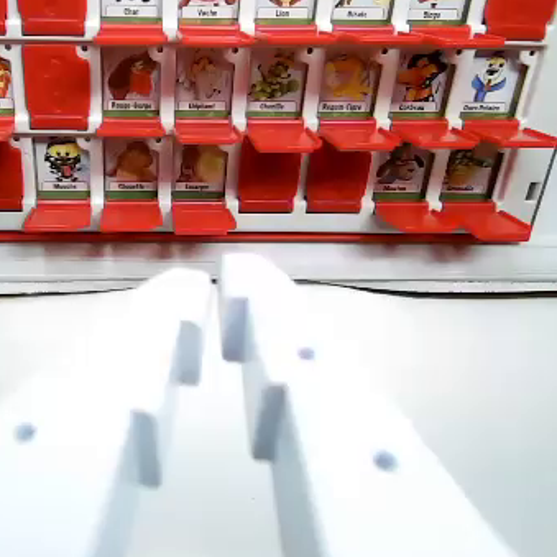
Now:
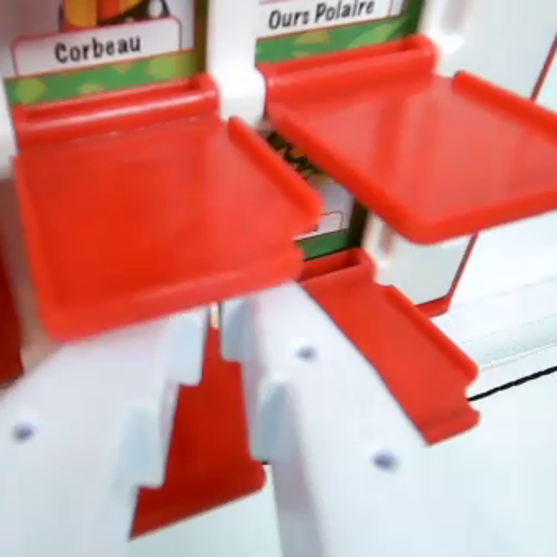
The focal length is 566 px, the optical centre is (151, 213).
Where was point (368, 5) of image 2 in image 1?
[497, 107]
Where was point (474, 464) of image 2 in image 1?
[541, 329]
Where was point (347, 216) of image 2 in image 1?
[486, 186]
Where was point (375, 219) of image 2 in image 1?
[496, 187]
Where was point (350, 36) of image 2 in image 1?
[491, 115]
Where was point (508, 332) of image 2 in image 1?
out of view
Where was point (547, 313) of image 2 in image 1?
out of view
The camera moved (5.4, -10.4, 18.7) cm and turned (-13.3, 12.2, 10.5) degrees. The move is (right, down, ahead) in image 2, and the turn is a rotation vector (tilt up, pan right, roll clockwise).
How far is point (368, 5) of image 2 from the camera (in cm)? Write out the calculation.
Same point in image 1: (497, 107)
Lens distortion: small
With the camera's turn undone = (497, 107) rotated by (13.3, -12.2, -10.5) degrees = (334, -71)
Shift in y = -71 − 5 = -76 px
Pixels from centre = -71 − 213 = -284 px
Depth = (focal length × move down − pixels from centre × move ahead) ÷ shift = (566 × (-10.4) − (-284) × 18.7) ÷ (-76) = (-5886.4 − (-5310.8)) ÷ (-76) = -575.6 ÷ (-76) = 7.6 cm
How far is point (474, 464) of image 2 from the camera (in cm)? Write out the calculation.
Same point in image 1: (541, 329)
Lens distortion: small
With the camera's turn undone = (541, 329) rotated by (13.3, -12.2, -10.5) degrees = (384, 137)
Shift in y = 137 − 464 = -327 px
Pixels from centre = 137 − 213 = -76 px
Depth = (focal length × move down − pixels from centre × move ahead) ÷ shift = (566 × (-10.4) − (-76) × 18.7) ÷ (-327) = (-5886.4 − (-1421.2)) ÷ (-327) = -4465.2 ÷ (-327) = 13.7 cm
